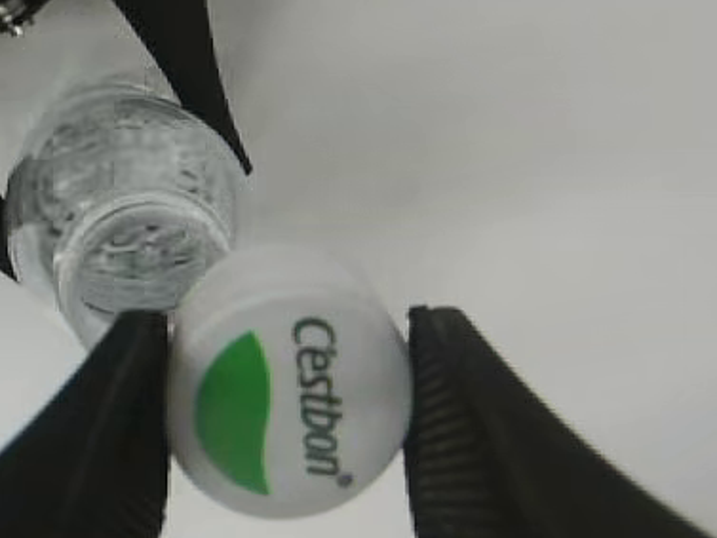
Operator: Which of the cap located at x=288, y=405 and the surface at x=609, y=274 is at the front, depth-wise?
Robot: Looking at the cap located at x=288, y=405 and the surface at x=609, y=274, the camera sits closer to the cap located at x=288, y=405.
Operator: how far the surface at x=181, y=113 from the cap located at x=288, y=405
Measure in m.
Robot: The surface at x=181, y=113 and the cap located at x=288, y=405 sit about 0.124 meters from each other.
Operator: quick q: the surface at x=582, y=116 farther from cam than the surface at x=162, y=331? Write 1 for yes and 0 for no.
Robot: 1
Operator: What's the extra depth of the surface at x=44, y=217 beyond the surface at x=96, y=308 (m)?
Robot: The depth offset of the surface at x=44, y=217 relative to the surface at x=96, y=308 is 0.044 meters.
Operator: Out of the surface at x=181, y=113 and the surface at x=436, y=248, which is closer in?
Robot: Of the surface at x=181, y=113 and the surface at x=436, y=248, the lower depth value goes to the surface at x=181, y=113.
Operator: What's the 3D distance the surface at x=436, y=248 to the surface at x=582, y=116 (m)?
Robot: The distance of the surface at x=436, y=248 from the surface at x=582, y=116 is about 0.077 meters.
Operator: what's the real distance the surface at x=96, y=308 to the surface at x=44, y=217
Measure in m.
Robot: Measured in 3D, the distance from the surface at x=96, y=308 to the surface at x=44, y=217 is 0.053 meters.
